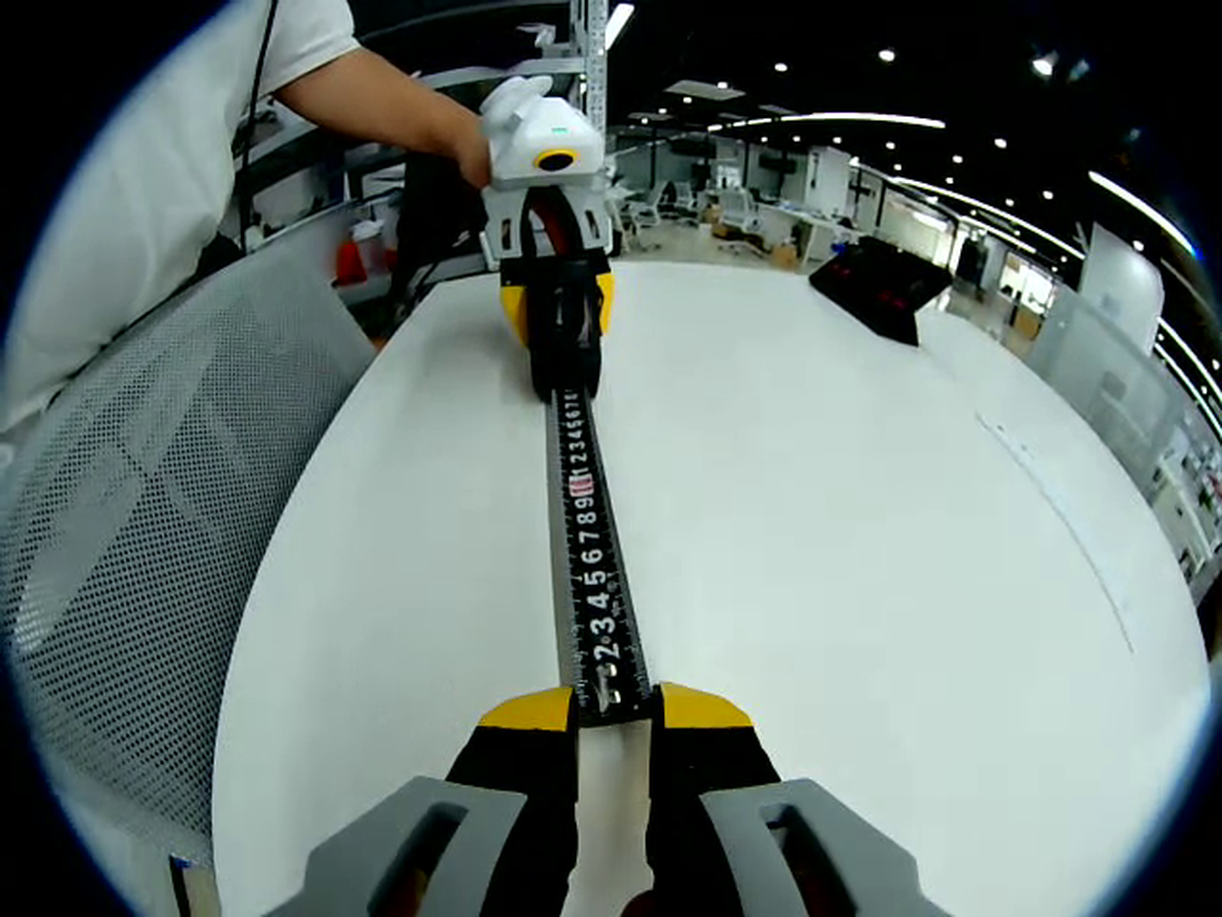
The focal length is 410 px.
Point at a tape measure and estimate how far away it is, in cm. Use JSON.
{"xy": [608, 677], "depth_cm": 11.7}
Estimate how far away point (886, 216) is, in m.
3.571
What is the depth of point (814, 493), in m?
0.197
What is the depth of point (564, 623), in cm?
14.7
